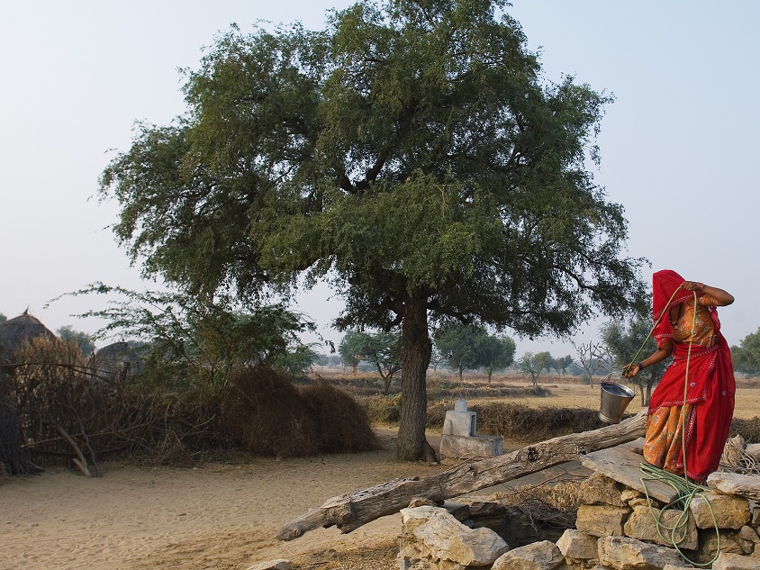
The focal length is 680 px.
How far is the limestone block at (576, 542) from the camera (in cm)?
537.9
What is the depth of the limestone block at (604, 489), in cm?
552.0
